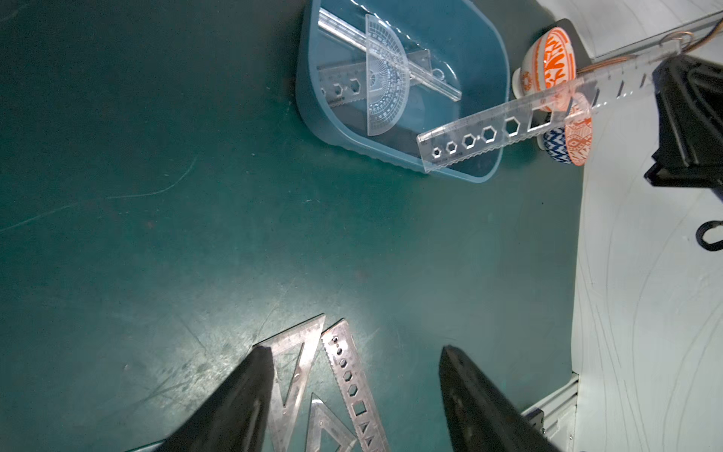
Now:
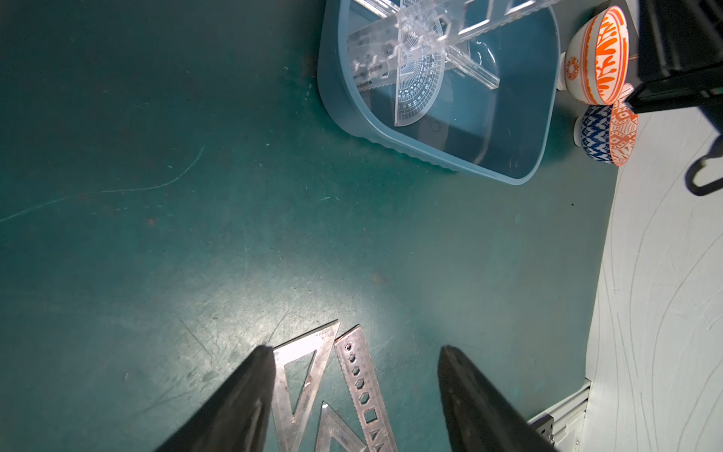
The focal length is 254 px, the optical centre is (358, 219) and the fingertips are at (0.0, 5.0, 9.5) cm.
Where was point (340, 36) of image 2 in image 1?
[310, 60]
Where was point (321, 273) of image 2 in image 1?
[305, 270]
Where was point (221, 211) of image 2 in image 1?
[213, 214]
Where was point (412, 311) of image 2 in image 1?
[394, 306]
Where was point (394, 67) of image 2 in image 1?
[364, 85]
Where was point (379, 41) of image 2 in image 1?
[349, 64]
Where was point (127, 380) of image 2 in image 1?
[126, 372]
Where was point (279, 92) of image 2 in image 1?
[263, 108]
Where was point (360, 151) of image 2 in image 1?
[338, 158]
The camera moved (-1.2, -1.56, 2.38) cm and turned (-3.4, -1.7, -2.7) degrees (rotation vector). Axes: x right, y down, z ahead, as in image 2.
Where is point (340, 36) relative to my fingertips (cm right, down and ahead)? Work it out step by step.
In image 1: (310, 60)
Lens distortion: small, but non-square pixels can throw off triangulation
Depth by eye ≈ 13.7 cm
Right of the camera ≈ -0.9 cm
Down from the camera ≈ -9.3 cm
From the fingertips = (right, down, depth) - fingertips = (-0.9, -9.3, 13.7) - (0.0, 5.0, 9.5) = (-0.9, -14.3, 4.2) cm
Between the fingers? no
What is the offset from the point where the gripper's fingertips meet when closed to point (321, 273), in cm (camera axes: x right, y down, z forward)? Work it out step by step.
In image 1: (305, 270)
Lens distortion: small
Corrected for the turn = (305, 270) rotated by (3.4, 1.7, 2.7) degrees = (311, 252)
Disparity in y = 252 - 273 = -21 px
Pixels from centre = 252 - 219 = 33 px
Depth = (focal length * move down - pixels from centre * move ahead) / disparity = (254 * (-1.56) - 33 * 2.38) / (-21) = (-396.24 - 78.54) / (-21) = -474.78 / (-21) = 22.6 cm
Right of the camera ≈ -3.3 cm
Down from the camera ≈ 4.5 cm
From the fingertips = (right, down, depth) - fingertips = (-3.3, 4.5, 22.6) - (0.0, 5.0, 9.5) = (-3.3, -0.5, 13.1) cm
Between the fingers? no
